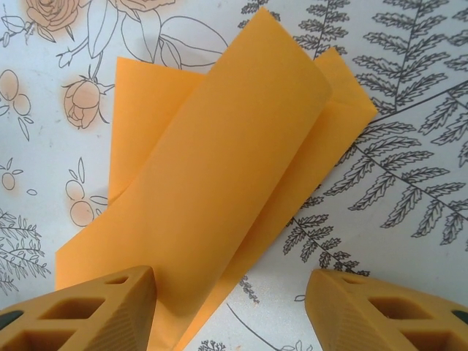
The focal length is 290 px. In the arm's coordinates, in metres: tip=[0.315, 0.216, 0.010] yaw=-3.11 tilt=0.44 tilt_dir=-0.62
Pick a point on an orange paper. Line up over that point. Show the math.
Orange paper: at (221, 151)
Going straight down, the gripper lands at: (239, 275)
Gap right in the picture ≈ 0.000 m
Gap up in the picture ≈ 0.042 m
Picture right, in the arm's axes = (cos(yaw), sin(yaw)) = (cos(-3.11), sin(-3.11)) = (-1.000, -0.032)
Picture up, in the arm's axes = (-sin(yaw), cos(yaw)) = (0.032, -1.000)
Move = gap right × picture right + gap up × picture up = 0.000 × (-1.000, -0.032) + 0.042 × (0.032, -1.000) = (0.001, -0.042) m
Target = tip + move = (0.315, 0.216) + (0.001, -0.042) = (0.316, 0.174) m
Distance to move = √(0.001² + (-0.042)²) = 0.042 m
Lined up before moving (within 0.02 m)? 0.042 ≥ 0.02, so no
